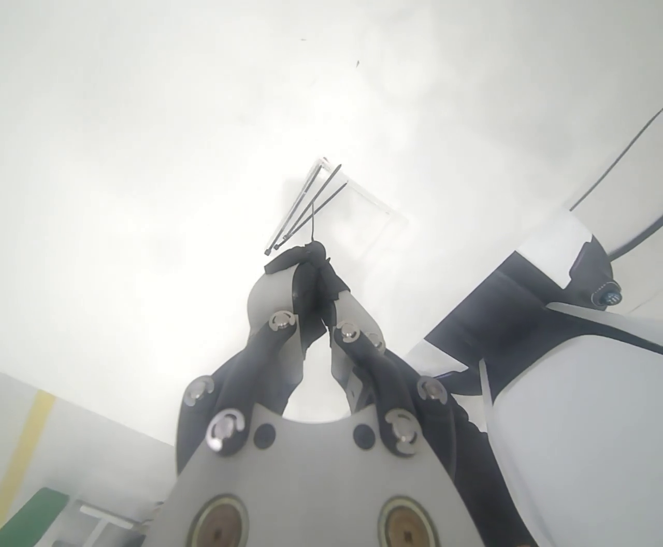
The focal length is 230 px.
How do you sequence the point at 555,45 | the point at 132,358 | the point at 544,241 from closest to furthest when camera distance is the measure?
the point at 555,45 → the point at 132,358 → the point at 544,241

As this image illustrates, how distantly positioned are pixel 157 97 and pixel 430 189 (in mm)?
256

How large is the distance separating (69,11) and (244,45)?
0.454 ft

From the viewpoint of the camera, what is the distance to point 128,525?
176.0cm

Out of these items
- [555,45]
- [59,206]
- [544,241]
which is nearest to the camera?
[555,45]

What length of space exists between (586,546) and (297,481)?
0.868 ft

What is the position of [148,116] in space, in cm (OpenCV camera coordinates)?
(-15.2, -13.8, 20.6)

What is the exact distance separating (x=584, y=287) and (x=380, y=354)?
0.783 meters

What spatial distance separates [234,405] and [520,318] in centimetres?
65.5

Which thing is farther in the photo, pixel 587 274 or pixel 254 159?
pixel 587 274

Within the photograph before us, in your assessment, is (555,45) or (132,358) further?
(132,358)

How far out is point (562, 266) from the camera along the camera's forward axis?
1.813 ft

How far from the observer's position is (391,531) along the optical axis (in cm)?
4.4

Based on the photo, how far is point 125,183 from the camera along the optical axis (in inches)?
8.94

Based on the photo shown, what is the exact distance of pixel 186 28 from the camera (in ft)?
0.601

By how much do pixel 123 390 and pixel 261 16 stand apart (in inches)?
18.26

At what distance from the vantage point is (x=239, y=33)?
183mm

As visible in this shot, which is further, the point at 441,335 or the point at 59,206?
the point at 441,335

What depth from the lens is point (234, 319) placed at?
279 millimetres

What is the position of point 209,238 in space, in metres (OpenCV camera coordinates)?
(-0.116, -0.035, 0.243)

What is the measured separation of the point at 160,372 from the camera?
314mm

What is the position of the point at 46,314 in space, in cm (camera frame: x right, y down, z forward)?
(-34.0, 5.4, 28.9)

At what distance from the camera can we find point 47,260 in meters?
0.262
